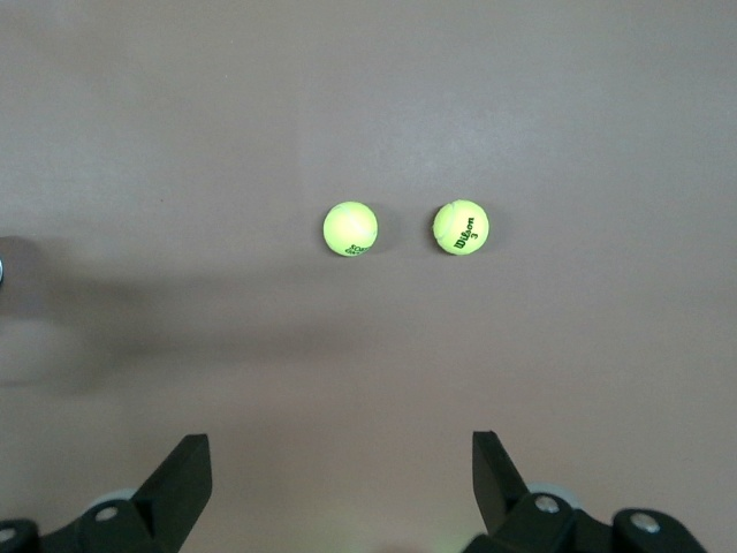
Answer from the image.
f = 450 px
Q1. Distance the end effector must still advance to come level with the tennis ball at (349, 227)? (Unit: centimetres) A rough figure will do.
A1. Estimated 38 centimeters.

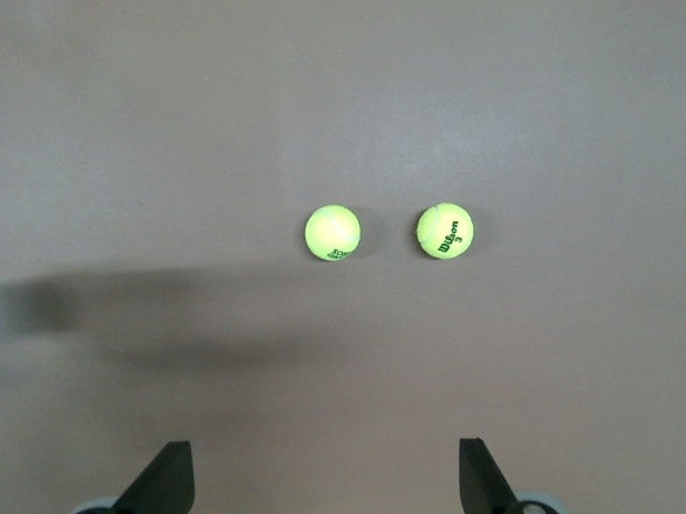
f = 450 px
Q2. Distance the end effector must still advance to come level with the tennis ball at (334, 231)? (Unit: centimetres) A rough figure will do.
A2. Estimated 38 centimeters.

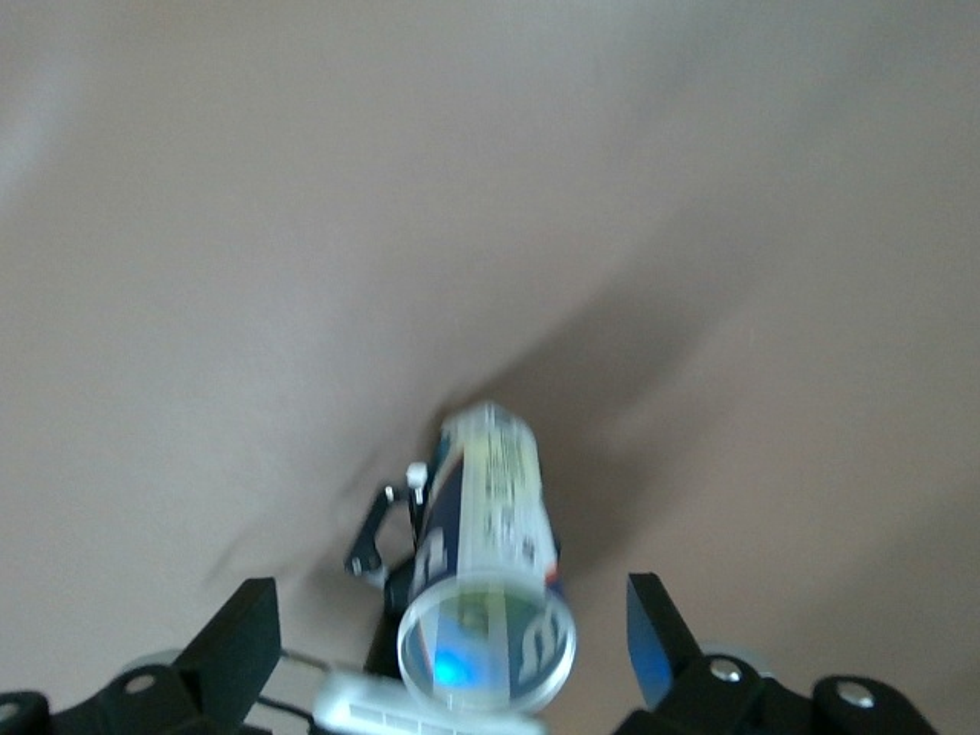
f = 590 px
Q3. Distance the end effector must still advance to come level with the can? (Unit: centimetres) A rough figure will do.
A3. Estimated 10 centimeters.

